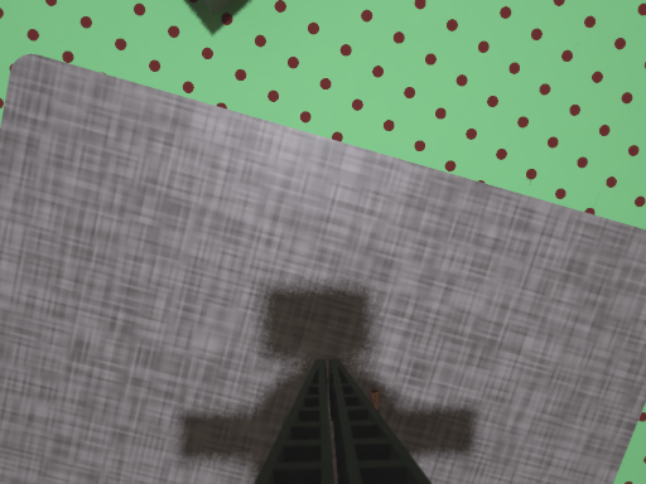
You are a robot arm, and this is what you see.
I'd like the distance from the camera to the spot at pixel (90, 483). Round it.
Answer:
Estimated at 21 centimeters.
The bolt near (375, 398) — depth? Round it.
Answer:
Roughly 20 centimeters from the viewpoint.
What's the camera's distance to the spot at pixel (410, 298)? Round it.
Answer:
Its depth is about 20 centimeters.
